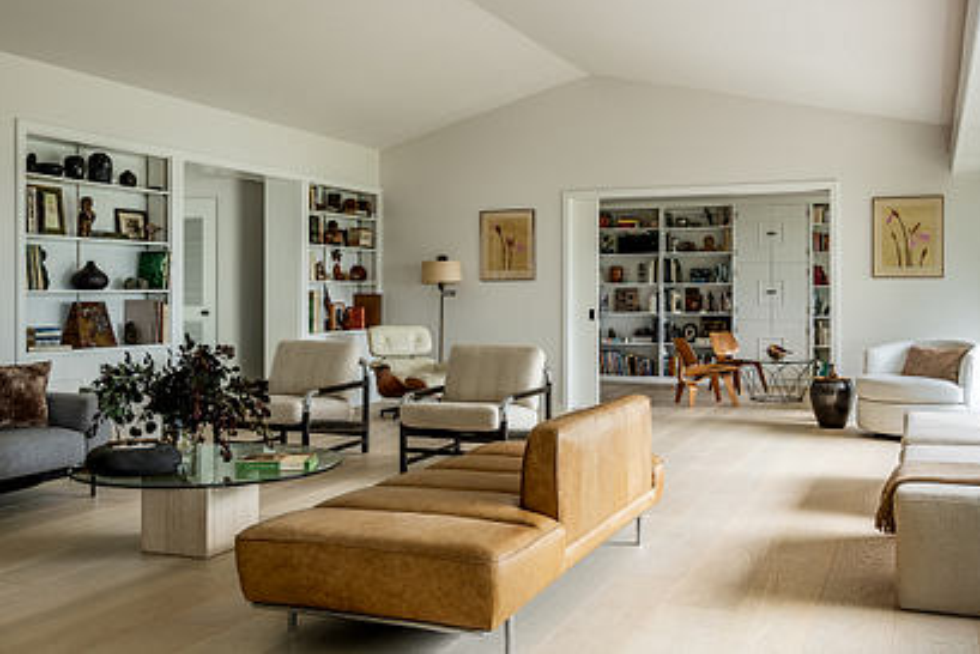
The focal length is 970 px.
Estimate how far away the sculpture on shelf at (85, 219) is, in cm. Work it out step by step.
Endpoints: (88, 196), (85, 237)
Physical size ≈ 29.3 cm
Size in the image = √((88 - 85)² + (237 - 196)²) = 41 px
Distance from the camera = focal length × physical size / size in the image = 970 × 29.3 / 41 = 693.2 cm
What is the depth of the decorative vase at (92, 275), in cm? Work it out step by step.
Endpoints: (70, 280), (109, 279)
Physical size ≈ 27.9 cm
Size in the image = √((109 - 70)² + (280 - 279)²) = 39 px
Distance from the camera = focal length × physical size / size in the image = 970 × 27.9 / 39 = 693.9 cm
